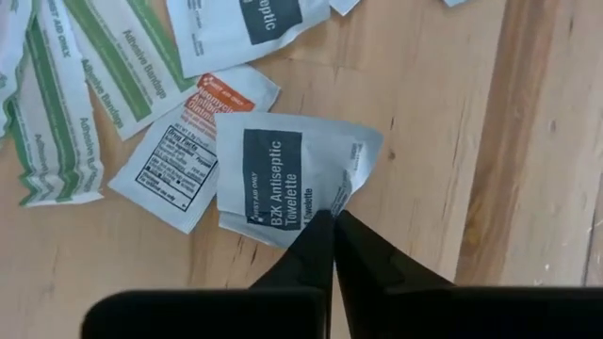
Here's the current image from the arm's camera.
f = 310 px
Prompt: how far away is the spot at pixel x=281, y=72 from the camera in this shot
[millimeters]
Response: 99 mm

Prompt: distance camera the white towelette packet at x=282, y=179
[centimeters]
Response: 10.0 cm

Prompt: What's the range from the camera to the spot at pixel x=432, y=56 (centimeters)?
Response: 9.7 cm

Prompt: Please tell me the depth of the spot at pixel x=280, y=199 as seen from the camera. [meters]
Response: 0.101 m

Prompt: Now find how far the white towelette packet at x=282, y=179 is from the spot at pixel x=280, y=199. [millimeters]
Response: 7 mm

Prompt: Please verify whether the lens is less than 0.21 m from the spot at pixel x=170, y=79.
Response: yep

